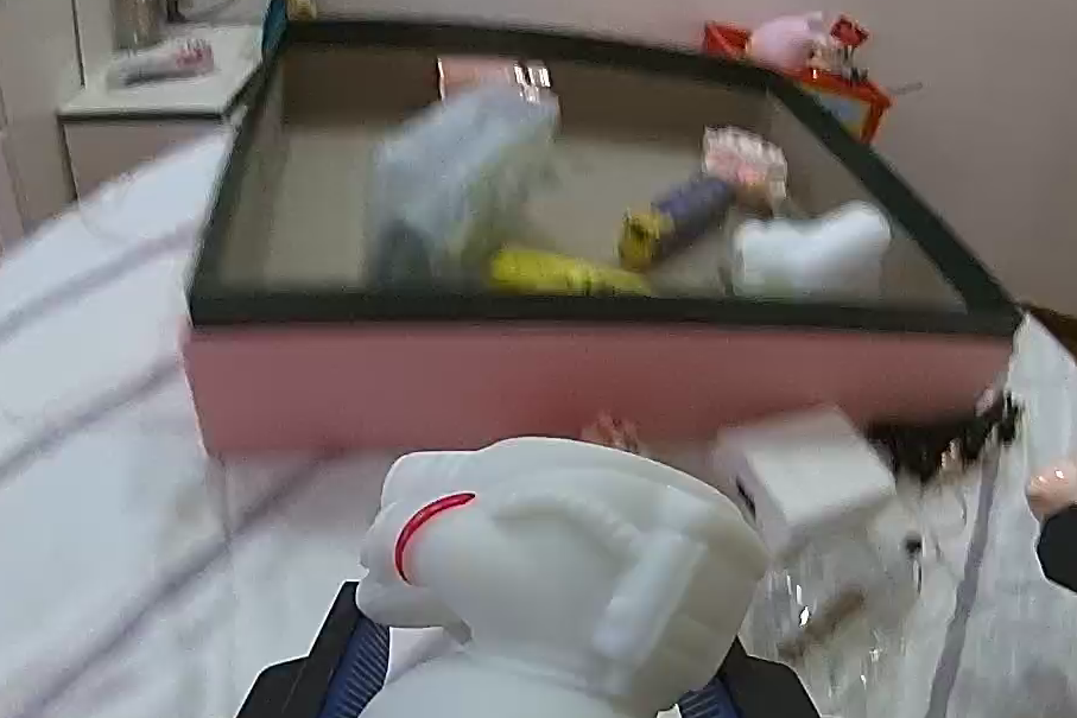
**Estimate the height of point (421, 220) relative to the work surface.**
roughly 4.3 centimeters

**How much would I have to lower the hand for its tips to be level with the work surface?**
roughly 4.7 centimeters

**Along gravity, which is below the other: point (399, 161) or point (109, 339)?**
point (109, 339)

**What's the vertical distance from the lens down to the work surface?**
roughly 16.3 centimeters

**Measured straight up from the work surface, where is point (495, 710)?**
roughly 8.5 centimeters

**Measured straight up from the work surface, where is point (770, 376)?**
roughly 3.0 centimeters

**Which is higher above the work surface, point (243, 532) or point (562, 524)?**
point (562, 524)

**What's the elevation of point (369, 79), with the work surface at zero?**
roughly 2.4 centimeters

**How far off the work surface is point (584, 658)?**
roughly 8.6 centimeters

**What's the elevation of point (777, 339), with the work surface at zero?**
roughly 4.4 centimeters

